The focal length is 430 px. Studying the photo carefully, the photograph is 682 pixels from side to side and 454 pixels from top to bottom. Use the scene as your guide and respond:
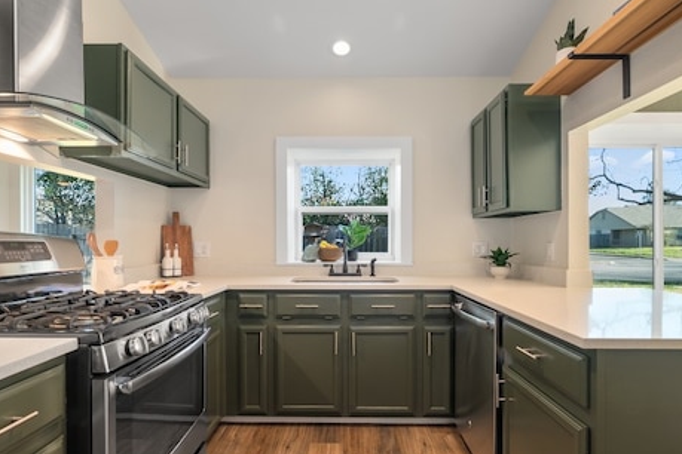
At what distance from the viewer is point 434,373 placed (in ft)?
9.24

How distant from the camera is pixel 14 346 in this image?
44.7 inches

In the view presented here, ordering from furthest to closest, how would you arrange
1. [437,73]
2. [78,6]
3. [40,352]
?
[437,73] → [78,6] → [40,352]

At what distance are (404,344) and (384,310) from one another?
0.87 feet

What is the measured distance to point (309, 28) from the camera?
308cm

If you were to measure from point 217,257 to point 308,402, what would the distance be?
139 cm

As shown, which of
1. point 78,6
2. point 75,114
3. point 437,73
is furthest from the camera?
point 437,73

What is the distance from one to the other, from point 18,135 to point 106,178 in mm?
697

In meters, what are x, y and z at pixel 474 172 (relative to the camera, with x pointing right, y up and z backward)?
(1.05, 0.42, -3.41)

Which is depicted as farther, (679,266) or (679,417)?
(679,266)

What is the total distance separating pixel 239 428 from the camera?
9.18 feet

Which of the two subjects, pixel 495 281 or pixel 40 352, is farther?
pixel 495 281

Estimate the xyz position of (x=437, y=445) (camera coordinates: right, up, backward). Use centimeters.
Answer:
(59, -133, -256)

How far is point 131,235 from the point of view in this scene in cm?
283

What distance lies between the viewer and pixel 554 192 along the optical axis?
271cm

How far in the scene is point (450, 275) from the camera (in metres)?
3.46

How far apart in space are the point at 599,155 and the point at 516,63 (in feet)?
3.52

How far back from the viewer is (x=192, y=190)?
3498mm

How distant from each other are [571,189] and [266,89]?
2360mm

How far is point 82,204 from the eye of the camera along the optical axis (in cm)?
361

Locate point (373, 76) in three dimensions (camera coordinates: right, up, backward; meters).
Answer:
(0.26, 1.19, -3.49)

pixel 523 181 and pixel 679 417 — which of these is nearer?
pixel 679 417

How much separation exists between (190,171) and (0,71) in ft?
5.19
